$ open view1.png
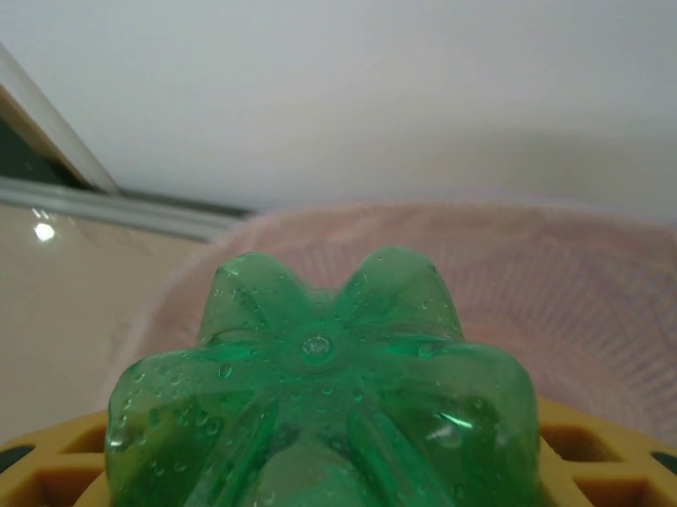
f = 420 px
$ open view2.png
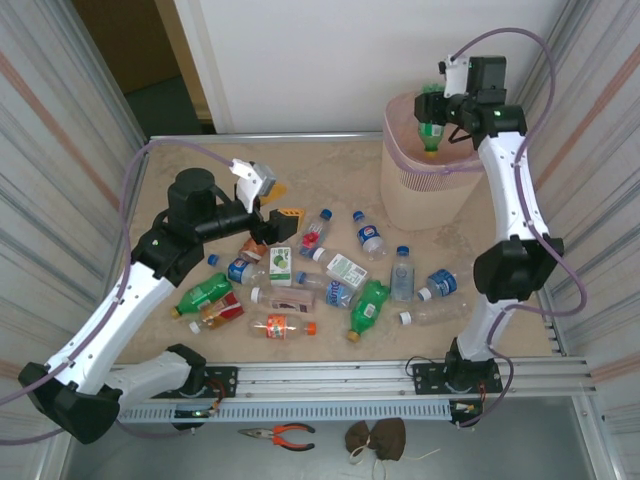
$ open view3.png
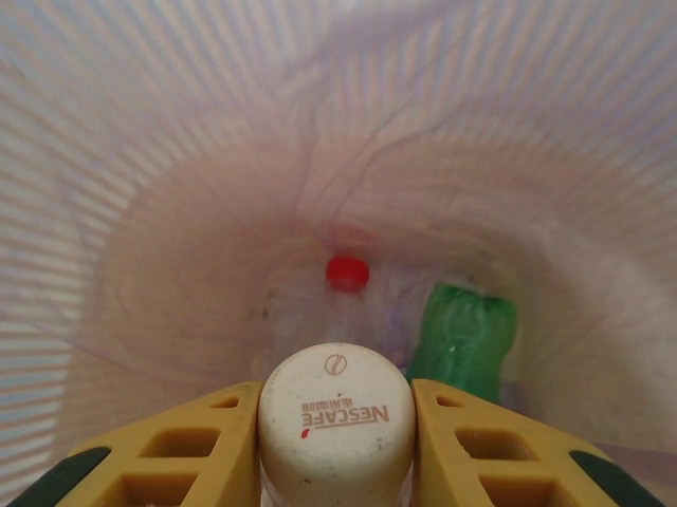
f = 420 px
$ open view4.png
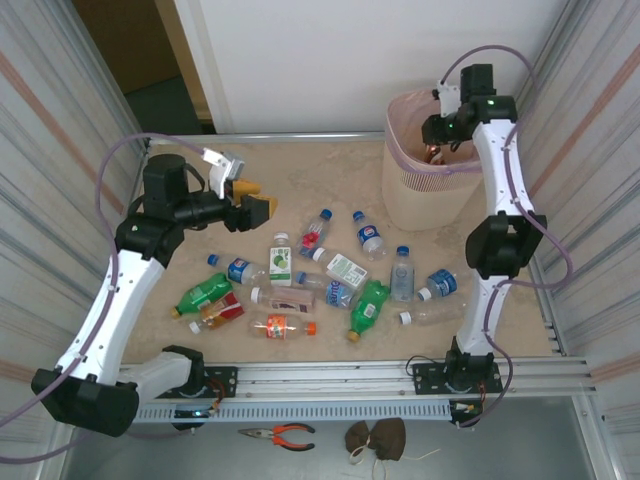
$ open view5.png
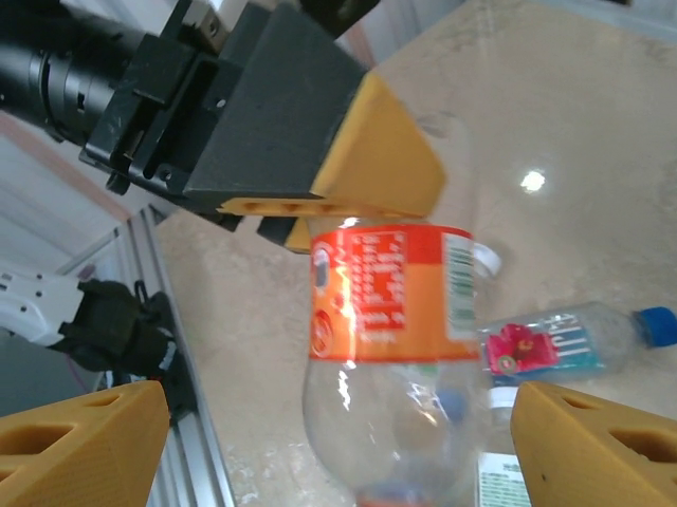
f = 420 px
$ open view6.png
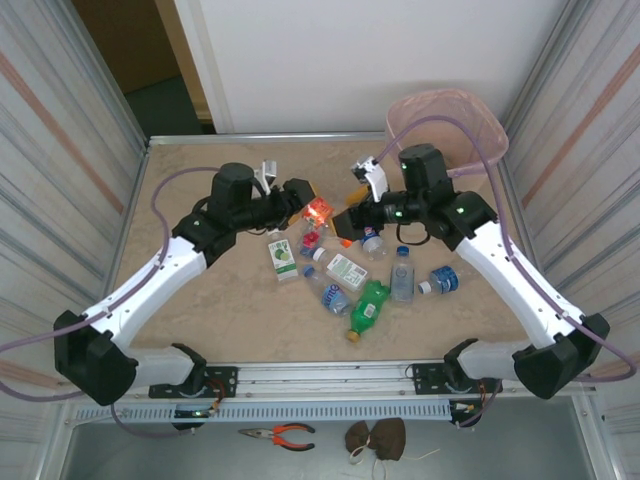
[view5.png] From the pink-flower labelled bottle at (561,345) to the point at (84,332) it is 18 inches.
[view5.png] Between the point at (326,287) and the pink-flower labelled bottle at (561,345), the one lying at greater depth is the pink-flower labelled bottle at (561,345).
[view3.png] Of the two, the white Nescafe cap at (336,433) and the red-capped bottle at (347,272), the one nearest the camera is the white Nescafe cap.
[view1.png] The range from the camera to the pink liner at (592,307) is 8 inches.
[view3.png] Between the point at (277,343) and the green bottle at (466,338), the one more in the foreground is the green bottle at (466,338).
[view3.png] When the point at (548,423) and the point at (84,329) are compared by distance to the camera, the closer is the point at (84,329).
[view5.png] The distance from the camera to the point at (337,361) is 5 inches.
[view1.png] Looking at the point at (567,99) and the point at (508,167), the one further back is the point at (508,167).
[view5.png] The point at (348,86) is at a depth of 4 inches.
